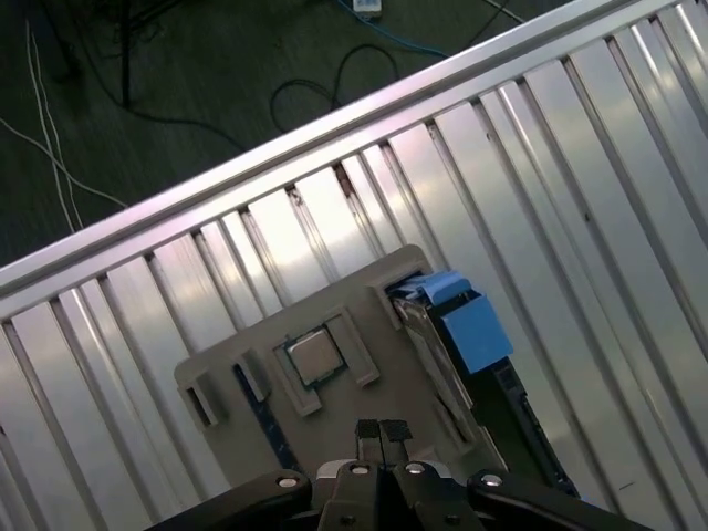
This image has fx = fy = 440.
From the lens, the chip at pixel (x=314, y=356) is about 12.4 inches away.
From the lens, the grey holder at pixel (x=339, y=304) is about 12.8 inches away.
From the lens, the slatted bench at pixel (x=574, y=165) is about 13.5 inches away.
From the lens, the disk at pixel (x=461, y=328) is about 6.9 inches away.
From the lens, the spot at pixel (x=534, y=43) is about 13.6 inches away.
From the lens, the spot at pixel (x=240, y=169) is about 13.3 inches away.
